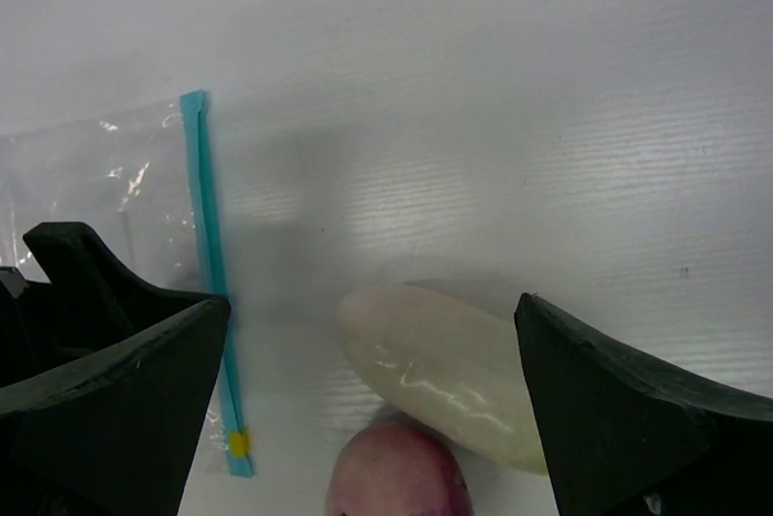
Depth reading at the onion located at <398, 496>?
8 in
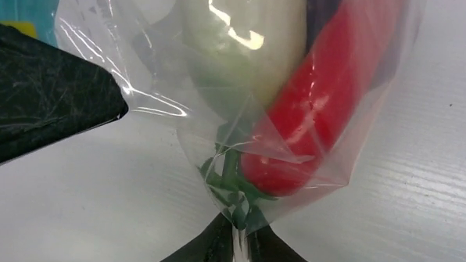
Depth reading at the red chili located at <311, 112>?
5 in
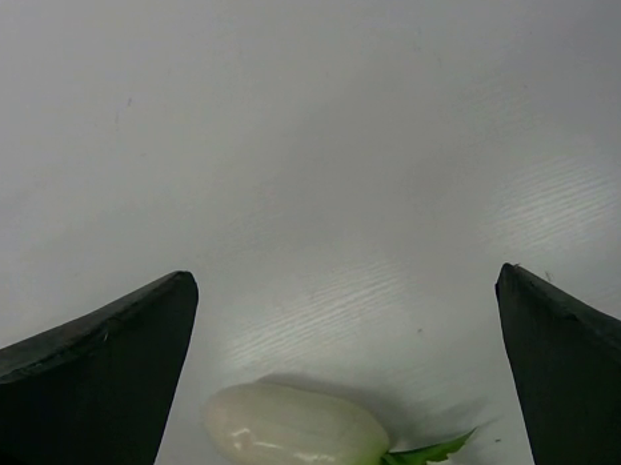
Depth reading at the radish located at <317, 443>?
12 in
